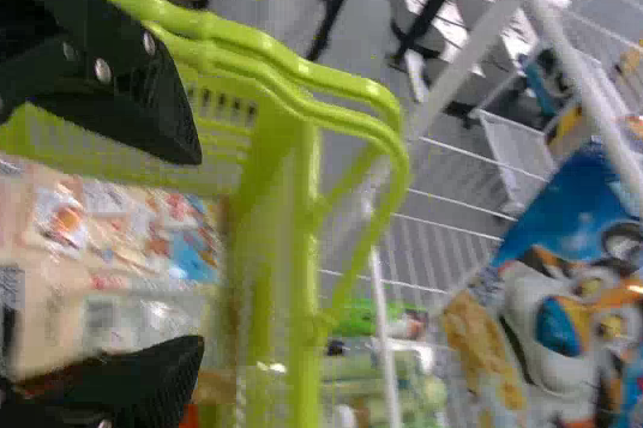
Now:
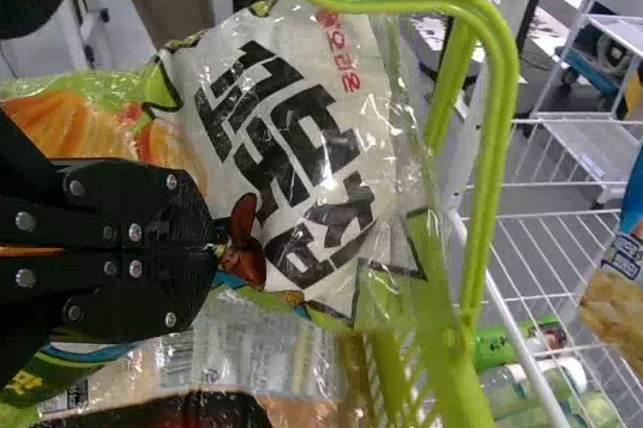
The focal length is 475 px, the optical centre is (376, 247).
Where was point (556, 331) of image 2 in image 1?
[421, 319]
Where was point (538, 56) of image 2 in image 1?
[502, 55]
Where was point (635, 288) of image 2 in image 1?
[482, 314]
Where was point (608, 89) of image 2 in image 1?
[547, 111]
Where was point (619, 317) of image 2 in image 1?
[465, 332]
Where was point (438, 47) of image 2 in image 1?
[414, 9]
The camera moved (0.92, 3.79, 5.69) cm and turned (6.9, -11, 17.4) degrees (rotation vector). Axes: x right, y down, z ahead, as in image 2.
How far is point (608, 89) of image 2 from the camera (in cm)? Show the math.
Match in image 1: (547, 111)
Lens distortion: small
Corrected for the turn = (547, 111) rotated by (-6.9, 11, -17.4) degrees = (605, 101)
Disparity in y = 101 - 89 = 12 px
Pixels from centre = 101 - 247 = -146 px
Depth = (focal length * move down - pixels from centre * move ahead) / disparity = (475 * 3.79 - (-146) * 5.69) / 12 = (1800.25 - (-830.74)) / 12 = 2630.99 / 12 = 219.2 cm
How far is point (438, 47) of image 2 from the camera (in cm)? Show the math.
Match in image 1: (414, 9)
Lens distortion: small
Corrected for the turn = (414, 9) rotated by (-6.9, 11, -17.4) degrees = (439, 58)
Disparity in y = 58 - 47 = 11 px
Pixels from centre = 58 - 247 = -189 px
Depth = (focal length * move down - pixels from centre * move ahead) / disparity = (475 * 3.79 - (-189) * 5.69) / 11 = (1800.25 - (-1075.41)) / 11 = 2875.66 / 11 = 261.4 cm
